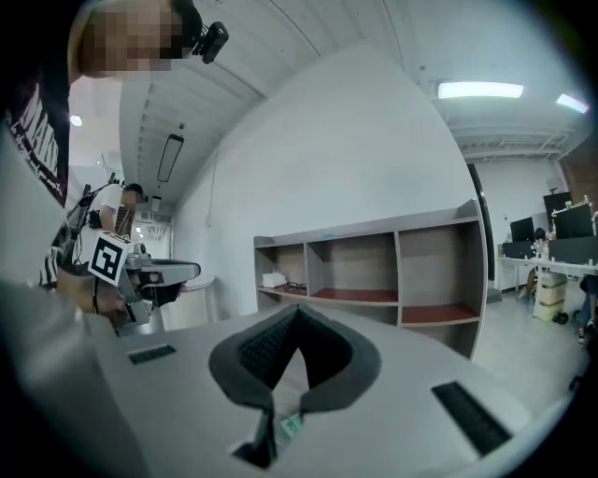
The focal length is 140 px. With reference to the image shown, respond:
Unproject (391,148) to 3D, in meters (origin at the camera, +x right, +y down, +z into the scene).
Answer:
(0.377, -0.359, 0.455)

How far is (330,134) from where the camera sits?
619 mm

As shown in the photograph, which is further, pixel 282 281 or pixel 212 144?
pixel 212 144

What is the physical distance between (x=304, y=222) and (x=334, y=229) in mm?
161

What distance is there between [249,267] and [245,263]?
2.00 inches

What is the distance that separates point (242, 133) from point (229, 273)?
134.2 cm

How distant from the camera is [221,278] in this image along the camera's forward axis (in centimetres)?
115.9

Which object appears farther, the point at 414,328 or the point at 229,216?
the point at 229,216

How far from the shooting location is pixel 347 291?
505 millimetres

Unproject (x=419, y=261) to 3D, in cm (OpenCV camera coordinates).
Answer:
(41.5, 8.5, 39.7)

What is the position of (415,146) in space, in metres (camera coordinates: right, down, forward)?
(0.456, -0.358, 0.400)

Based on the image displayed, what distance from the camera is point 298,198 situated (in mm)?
711

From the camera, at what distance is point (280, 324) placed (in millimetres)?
86

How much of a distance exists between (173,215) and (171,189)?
1.19m

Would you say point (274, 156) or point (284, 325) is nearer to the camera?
point (284, 325)

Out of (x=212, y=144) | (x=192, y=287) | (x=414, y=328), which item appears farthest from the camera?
(x=212, y=144)

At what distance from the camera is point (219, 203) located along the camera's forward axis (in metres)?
1.28

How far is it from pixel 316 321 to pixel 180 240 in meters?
3.31

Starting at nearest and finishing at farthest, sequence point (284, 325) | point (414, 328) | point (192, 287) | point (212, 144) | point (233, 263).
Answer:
1. point (284, 325)
2. point (414, 328)
3. point (192, 287)
4. point (233, 263)
5. point (212, 144)

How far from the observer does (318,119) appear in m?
0.67

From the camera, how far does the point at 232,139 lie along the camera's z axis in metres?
1.29

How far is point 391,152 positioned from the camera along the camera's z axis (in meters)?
0.46

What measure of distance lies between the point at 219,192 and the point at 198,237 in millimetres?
739
